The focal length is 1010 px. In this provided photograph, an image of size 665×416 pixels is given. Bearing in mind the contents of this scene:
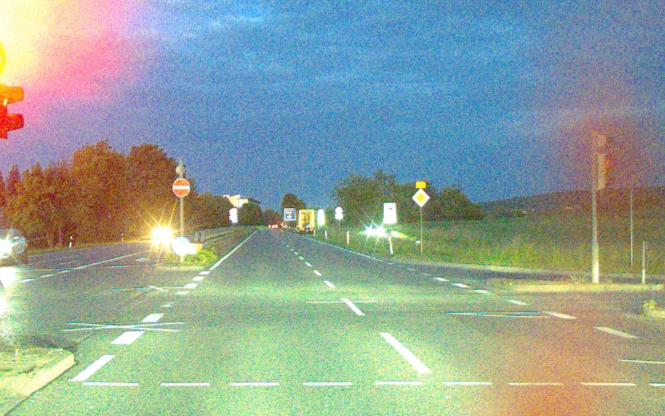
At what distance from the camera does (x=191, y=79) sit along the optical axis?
1362 inches

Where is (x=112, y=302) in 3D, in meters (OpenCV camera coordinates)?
(-4.43, 1.81, 20.06)

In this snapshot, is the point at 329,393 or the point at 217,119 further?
the point at 217,119

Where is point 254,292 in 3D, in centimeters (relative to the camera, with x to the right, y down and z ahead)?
(-181, 186, 2324)

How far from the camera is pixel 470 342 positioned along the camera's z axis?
13679 millimetres

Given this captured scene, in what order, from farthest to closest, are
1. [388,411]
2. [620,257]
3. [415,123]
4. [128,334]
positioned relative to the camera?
[415,123] > [620,257] > [128,334] > [388,411]

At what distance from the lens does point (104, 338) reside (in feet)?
45.0

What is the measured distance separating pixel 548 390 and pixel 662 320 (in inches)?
330

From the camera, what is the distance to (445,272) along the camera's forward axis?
33.9 m

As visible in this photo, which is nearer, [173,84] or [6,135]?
[6,135]

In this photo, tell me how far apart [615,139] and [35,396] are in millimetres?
20281

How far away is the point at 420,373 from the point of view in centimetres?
1061

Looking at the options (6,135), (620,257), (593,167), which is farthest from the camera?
(620,257)

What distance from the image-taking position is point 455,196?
151ft

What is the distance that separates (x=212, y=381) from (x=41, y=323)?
6.81 meters

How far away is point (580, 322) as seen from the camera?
657 inches

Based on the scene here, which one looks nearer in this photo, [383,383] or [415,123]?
[383,383]

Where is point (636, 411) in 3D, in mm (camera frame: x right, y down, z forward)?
(2564, 1632, 8645)

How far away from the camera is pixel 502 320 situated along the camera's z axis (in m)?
17.1

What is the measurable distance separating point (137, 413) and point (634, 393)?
4.65 meters

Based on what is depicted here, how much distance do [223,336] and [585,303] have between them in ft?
32.2

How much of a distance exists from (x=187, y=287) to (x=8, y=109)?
14687 millimetres

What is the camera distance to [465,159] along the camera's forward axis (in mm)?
46110
